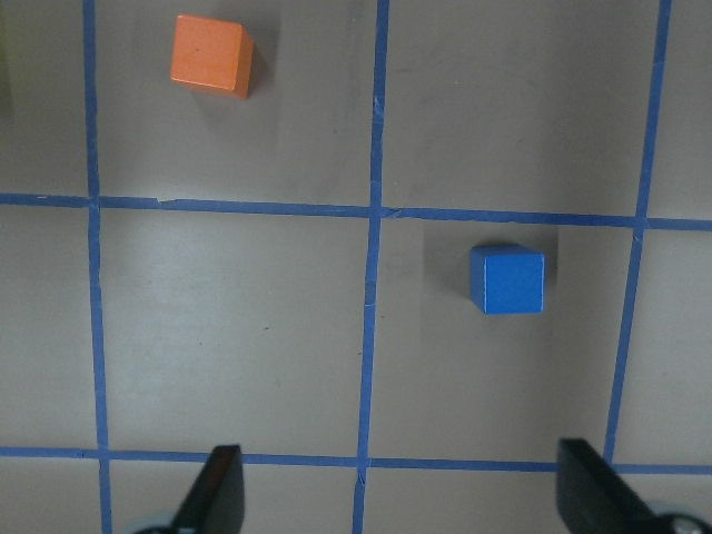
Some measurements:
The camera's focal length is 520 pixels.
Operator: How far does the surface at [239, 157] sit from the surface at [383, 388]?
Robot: 24.4 cm
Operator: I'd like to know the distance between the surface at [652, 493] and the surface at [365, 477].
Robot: 28.1 cm
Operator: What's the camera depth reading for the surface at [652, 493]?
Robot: 50.2 cm
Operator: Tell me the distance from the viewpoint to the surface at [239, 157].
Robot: 44.3 cm
